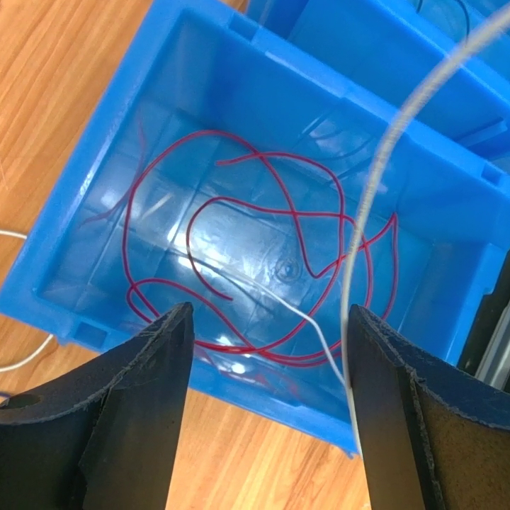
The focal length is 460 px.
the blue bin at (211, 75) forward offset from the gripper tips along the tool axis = 14.1cm
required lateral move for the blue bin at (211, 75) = left
